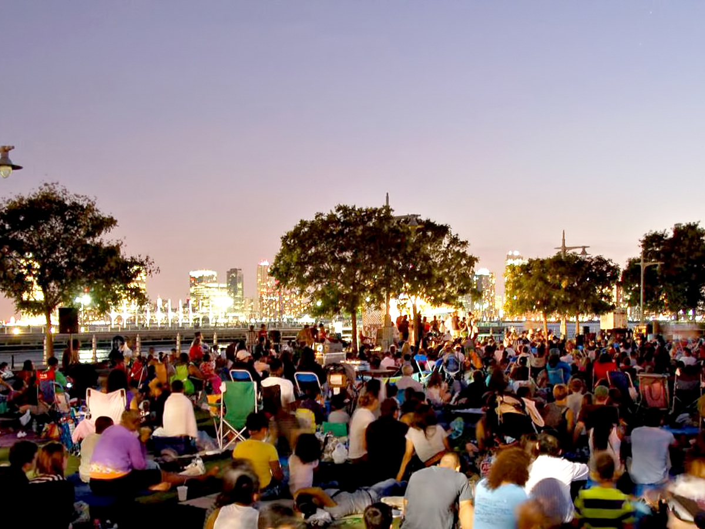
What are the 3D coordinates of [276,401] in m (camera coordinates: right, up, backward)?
(-0.97, -1.74, -10.95)

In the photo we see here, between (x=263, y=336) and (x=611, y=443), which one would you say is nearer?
(x=611, y=443)

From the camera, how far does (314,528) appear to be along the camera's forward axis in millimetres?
7224

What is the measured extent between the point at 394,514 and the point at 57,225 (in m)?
20.5

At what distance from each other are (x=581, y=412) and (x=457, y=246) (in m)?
24.4

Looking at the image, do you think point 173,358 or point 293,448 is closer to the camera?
point 293,448

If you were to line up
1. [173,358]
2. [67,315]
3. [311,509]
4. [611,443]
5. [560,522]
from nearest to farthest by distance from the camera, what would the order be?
[560,522], [311,509], [611,443], [173,358], [67,315]

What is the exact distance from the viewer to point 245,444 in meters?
7.61

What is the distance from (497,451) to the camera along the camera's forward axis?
26.2ft

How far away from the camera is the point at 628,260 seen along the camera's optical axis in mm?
53241

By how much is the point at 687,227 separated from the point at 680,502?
46882mm

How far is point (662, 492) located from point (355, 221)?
82.8ft

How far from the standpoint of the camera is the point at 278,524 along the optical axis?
4.73 metres

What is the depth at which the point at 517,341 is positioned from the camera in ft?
95.4

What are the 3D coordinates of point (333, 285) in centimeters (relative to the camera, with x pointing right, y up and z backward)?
(-69, -78, -3218)

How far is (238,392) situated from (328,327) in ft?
117

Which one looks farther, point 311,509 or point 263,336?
point 263,336

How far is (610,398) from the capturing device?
10.5 meters

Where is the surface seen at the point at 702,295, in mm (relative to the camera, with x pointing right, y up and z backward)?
(19899, -1755, -49953)

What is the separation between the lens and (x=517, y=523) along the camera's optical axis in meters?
5.30

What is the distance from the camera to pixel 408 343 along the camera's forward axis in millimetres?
22383

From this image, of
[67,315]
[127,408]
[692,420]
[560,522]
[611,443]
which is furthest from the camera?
[67,315]

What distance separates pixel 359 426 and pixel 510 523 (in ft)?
14.3
